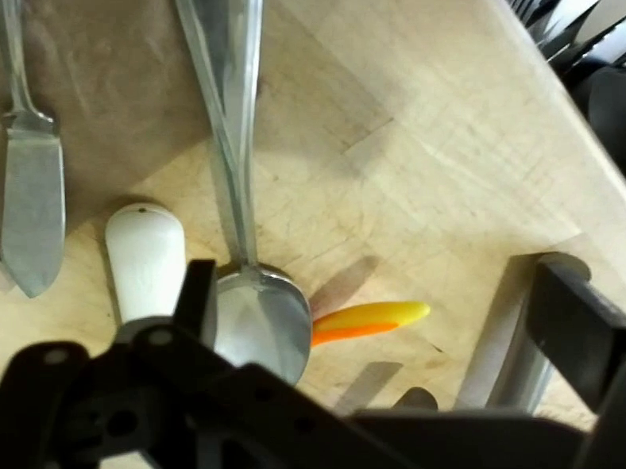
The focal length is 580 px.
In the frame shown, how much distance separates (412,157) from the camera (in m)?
0.213

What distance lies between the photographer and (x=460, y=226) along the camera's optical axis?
243 mm

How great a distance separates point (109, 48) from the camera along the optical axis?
0.551 feet

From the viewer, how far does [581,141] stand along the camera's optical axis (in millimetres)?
215

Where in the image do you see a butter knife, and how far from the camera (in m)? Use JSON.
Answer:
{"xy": [32, 204], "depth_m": 0.199}

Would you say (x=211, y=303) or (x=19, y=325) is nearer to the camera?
(x=211, y=303)

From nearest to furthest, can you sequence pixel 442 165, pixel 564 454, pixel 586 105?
pixel 564 454, pixel 442 165, pixel 586 105

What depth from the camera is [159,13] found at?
161 millimetres

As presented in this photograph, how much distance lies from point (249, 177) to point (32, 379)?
0.409 ft

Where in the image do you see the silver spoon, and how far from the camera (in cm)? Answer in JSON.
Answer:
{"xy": [262, 324], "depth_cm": 25.7}

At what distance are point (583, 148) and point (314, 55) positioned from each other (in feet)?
0.347

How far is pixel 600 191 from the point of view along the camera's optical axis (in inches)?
9.23

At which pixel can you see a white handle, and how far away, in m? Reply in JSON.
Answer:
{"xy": [144, 259], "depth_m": 0.218}

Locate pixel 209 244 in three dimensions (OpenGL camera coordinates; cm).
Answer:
(-4.3, -0.4, -23.8)

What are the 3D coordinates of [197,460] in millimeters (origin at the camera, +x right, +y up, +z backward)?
(-20, -39, -99)

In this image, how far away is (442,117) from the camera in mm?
200

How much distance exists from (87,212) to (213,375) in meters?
0.142

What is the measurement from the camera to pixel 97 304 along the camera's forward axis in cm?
26.5

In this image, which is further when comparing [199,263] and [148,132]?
[148,132]

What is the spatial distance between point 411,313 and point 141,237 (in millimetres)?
109

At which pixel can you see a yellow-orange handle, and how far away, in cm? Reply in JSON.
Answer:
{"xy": [371, 320], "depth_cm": 24.7}
